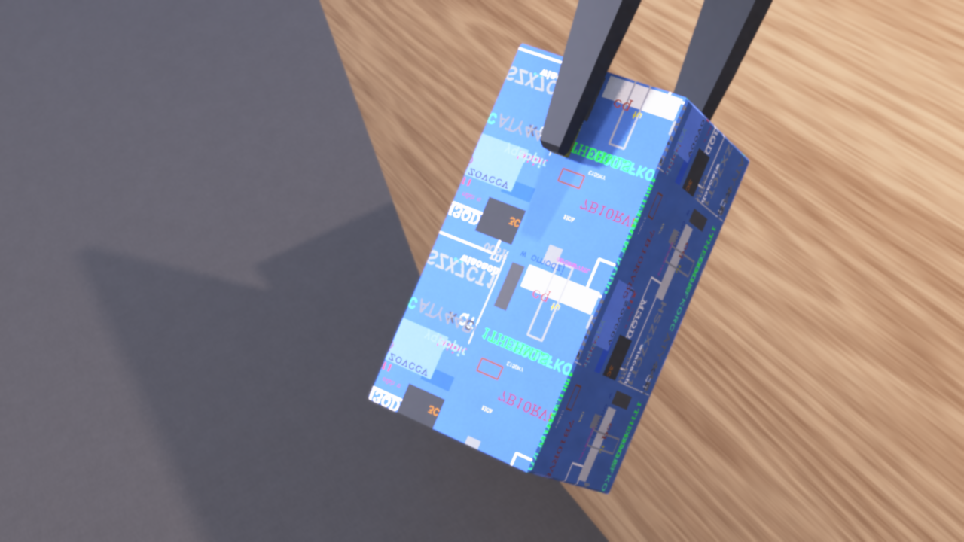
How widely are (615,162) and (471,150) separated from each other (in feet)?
4.21

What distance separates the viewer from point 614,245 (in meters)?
0.52

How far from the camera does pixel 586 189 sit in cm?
53.0

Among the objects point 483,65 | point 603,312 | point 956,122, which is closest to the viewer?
point 603,312

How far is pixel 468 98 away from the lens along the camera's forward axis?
1.72 m

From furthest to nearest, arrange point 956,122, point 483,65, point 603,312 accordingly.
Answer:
1. point 483,65
2. point 956,122
3. point 603,312

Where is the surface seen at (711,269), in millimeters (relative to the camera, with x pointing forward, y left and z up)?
(1259, -168, 1)

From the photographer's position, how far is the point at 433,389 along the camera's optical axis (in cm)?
53.7

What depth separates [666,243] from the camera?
54.7 centimetres

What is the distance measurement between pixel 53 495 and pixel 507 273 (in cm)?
205.2

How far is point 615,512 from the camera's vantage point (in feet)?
6.34

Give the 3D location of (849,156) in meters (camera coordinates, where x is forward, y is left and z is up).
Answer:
(0.957, -0.204, 0.064)

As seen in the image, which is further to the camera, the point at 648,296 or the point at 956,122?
the point at 956,122

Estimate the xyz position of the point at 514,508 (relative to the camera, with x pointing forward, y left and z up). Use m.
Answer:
(2.140, -0.040, -0.295)

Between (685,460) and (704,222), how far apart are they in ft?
3.32

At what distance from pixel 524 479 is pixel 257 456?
42.5cm

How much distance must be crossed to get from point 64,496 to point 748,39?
201.4 cm

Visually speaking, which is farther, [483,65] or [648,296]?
[483,65]

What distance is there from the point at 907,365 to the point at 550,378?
0.54 meters

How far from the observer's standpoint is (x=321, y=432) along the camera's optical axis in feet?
7.89

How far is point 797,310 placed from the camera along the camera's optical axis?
3.720 feet

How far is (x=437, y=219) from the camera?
2141 millimetres
